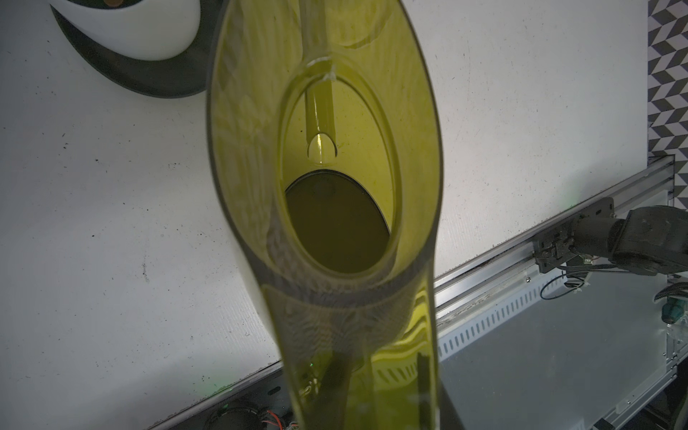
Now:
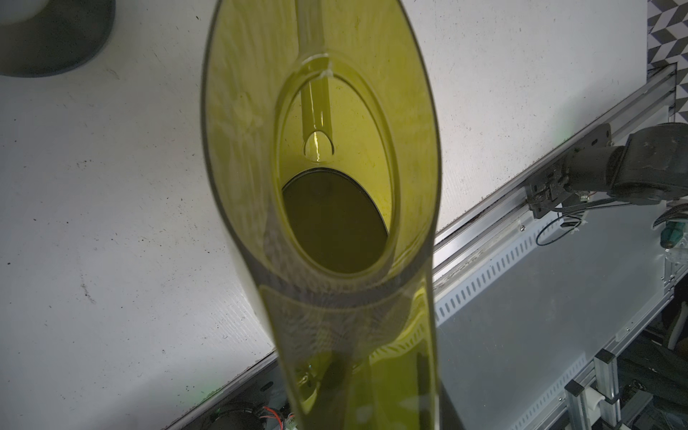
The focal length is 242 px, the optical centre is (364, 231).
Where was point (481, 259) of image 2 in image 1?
[487, 303]
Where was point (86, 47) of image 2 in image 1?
[200, 81]
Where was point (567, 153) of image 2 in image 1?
[574, 218]
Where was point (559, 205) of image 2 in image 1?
[564, 264]
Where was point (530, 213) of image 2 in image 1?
[536, 267]
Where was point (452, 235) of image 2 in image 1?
[462, 276]
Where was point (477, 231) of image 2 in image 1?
[485, 276]
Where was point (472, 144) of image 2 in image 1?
[489, 197]
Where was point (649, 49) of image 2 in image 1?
[650, 140]
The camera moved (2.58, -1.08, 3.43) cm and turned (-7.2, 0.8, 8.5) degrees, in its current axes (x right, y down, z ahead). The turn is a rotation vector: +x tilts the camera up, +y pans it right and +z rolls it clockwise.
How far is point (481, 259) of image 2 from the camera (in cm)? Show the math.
In image 1: (487, 303)
Lens distortion: small
Without the rotation = (487, 303) rotated by (7.2, -0.8, -8.5) degrees = (487, 253)
Shift in x = 487 - 481 = 6 px, too small to triangulate
Depth ≈ 38.6 cm
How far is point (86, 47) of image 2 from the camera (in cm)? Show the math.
In image 1: (200, 81)
Lens distortion: small, but non-square pixels can throw off triangulation
Depth ≈ 19.0 cm
